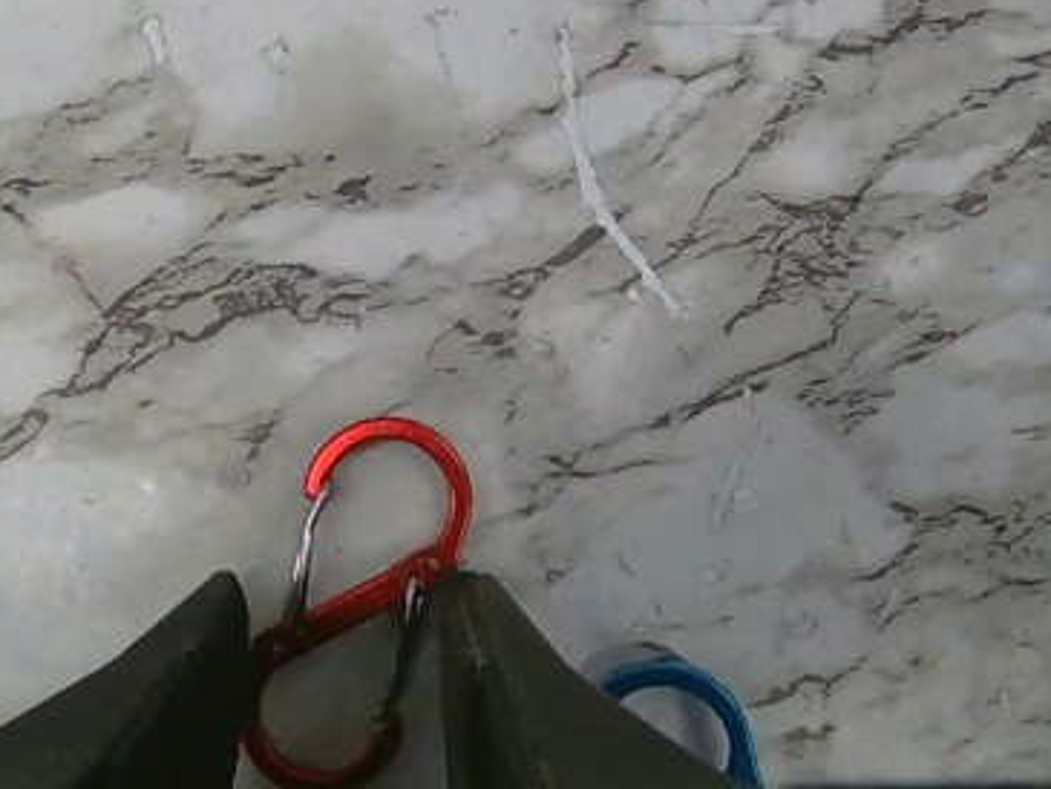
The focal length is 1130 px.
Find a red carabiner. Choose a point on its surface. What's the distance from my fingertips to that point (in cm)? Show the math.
Where the fingertips would meet: pixel (344, 599), depth ≈ 14.9 cm
Red carabiner: pixel (398, 588), depth ≈ 15.2 cm
Ahead = object depth − fingertip depth = 15.2 − 14.9 = 0.3 cm
Right of the fingertips ≈ 0.7 cm
Down from the fingertips ≈ -0.1 cm
Straight-line distance = √(ahead² + right² + down²) = √(0.3² + 0.7² + (-0.1)²) = 0.8 cm
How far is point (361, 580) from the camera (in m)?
0.153
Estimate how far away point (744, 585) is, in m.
0.154
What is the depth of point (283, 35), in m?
0.156
